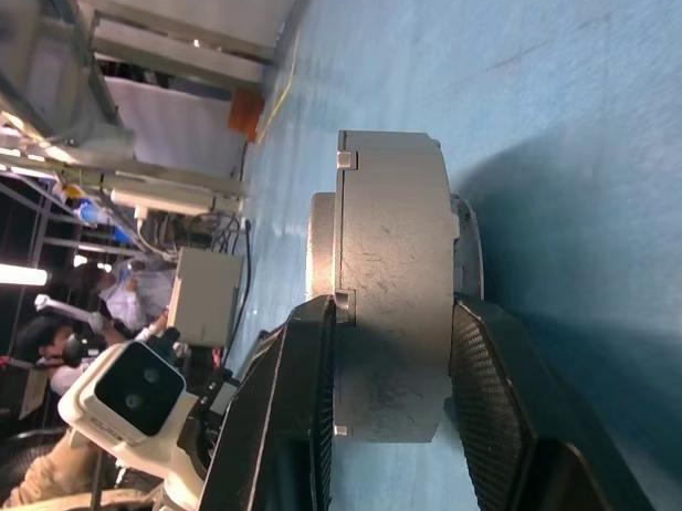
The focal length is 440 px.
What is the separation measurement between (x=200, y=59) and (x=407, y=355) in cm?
98.6

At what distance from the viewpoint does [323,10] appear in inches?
19.25

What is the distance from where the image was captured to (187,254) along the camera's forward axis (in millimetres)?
785

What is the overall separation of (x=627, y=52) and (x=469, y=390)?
0.091m

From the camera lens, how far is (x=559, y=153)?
4.74 inches

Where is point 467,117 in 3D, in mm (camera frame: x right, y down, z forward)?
(49, -53, 169)

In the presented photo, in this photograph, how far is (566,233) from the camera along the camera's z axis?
0.113m

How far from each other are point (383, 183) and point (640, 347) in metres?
0.064

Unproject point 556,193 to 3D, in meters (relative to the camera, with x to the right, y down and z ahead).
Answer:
(0.059, -0.017, 0.119)

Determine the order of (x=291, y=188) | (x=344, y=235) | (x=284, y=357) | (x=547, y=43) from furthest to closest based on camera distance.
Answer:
(x=291, y=188) > (x=547, y=43) > (x=344, y=235) > (x=284, y=357)

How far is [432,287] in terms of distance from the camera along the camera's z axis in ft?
0.298

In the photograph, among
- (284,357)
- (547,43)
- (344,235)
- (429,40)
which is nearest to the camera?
(284,357)

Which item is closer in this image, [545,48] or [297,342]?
[297,342]

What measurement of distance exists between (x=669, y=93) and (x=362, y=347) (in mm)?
86

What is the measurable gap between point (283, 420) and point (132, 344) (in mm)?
204

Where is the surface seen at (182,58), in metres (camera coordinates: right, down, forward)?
(-0.337, -0.420, 0.919)

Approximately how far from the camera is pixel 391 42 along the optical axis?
0.261 metres

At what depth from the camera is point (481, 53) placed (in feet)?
0.542

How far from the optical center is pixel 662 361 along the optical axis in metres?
0.086

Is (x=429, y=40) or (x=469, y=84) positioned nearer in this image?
(x=469, y=84)

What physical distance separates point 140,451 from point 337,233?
19.3 centimetres

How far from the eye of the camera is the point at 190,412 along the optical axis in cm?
23.2

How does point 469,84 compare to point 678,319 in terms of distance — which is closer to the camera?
point 678,319
